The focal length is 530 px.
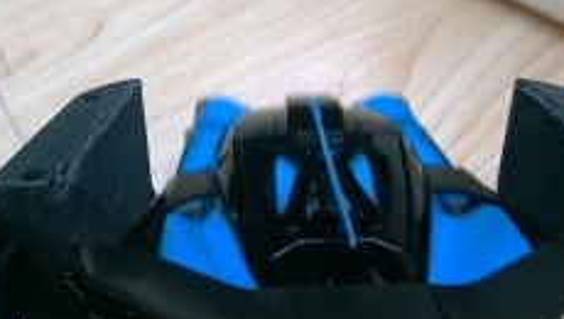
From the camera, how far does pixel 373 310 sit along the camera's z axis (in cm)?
6.4

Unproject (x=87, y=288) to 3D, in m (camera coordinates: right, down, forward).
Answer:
(-0.027, 0.018, 0.074)

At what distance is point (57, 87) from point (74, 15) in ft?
0.15

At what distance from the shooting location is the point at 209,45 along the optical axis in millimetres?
237

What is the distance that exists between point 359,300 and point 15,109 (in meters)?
0.20

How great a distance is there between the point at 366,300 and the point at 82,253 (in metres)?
0.04

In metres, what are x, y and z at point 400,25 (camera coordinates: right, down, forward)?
(0.055, -0.061, 0.241)

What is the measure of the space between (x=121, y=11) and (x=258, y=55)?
0.07 meters

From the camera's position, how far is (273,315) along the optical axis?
64 millimetres

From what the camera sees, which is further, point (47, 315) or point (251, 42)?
point (251, 42)

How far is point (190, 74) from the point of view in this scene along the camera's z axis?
0.23 metres

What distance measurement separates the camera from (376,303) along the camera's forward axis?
65 mm

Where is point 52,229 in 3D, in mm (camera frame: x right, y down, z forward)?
(-31, 9, 73)

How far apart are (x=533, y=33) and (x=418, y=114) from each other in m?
0.08

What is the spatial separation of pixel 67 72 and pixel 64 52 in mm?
13

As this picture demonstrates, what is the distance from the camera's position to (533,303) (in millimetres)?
64

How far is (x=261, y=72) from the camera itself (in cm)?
22.5

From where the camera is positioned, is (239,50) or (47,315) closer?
(47,315)

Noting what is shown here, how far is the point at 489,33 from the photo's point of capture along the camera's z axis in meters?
0.24

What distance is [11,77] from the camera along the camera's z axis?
0.23 metres
